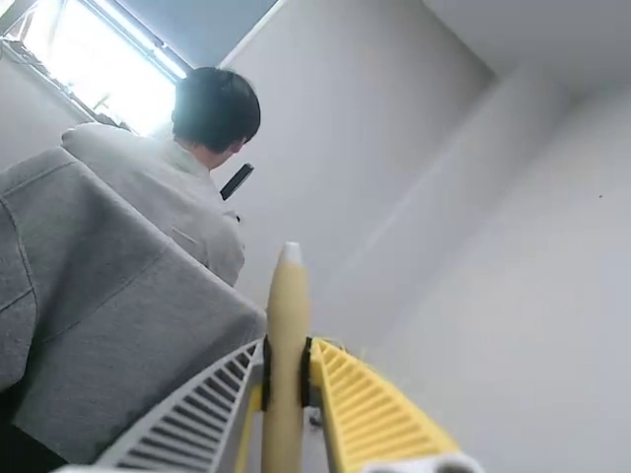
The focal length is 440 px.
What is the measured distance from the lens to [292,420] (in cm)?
12.5

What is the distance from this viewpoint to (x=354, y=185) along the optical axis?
236.8 cm

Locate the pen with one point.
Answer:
(284, 364)

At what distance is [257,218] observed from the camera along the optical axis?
2312 millimetres

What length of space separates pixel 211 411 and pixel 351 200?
2292 millimetres

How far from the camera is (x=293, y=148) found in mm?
2341

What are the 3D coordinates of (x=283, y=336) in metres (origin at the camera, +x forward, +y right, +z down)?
(0.131, -0.009, 0.029)

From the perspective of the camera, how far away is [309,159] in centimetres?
234.9

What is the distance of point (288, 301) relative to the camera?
136 mm

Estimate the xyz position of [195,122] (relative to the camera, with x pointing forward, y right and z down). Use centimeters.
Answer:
(85.7, -23.0, -22.3)

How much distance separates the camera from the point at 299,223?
7.646 ft

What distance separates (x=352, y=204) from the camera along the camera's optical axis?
2.361 metres
